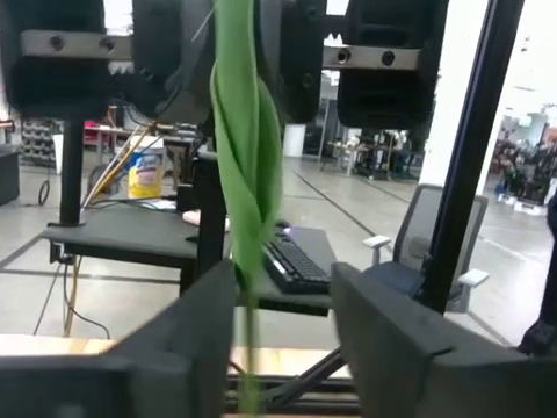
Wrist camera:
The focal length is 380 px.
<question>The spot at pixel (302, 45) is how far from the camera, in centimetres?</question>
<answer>approximately 14.8 centimetres</answer>
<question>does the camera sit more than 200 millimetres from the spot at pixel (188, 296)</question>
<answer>no</answer>
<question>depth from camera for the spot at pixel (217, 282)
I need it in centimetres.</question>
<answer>approximately 8.8 centimetres</answer>
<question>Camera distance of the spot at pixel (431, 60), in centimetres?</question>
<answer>approximately 17.3 centimetres</answer>
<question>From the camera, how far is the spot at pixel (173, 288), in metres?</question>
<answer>approximately 2.592 metres</answer>
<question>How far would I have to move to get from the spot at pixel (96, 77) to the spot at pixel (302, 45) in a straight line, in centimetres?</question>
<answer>approximately 8.9 centimetres</answer>
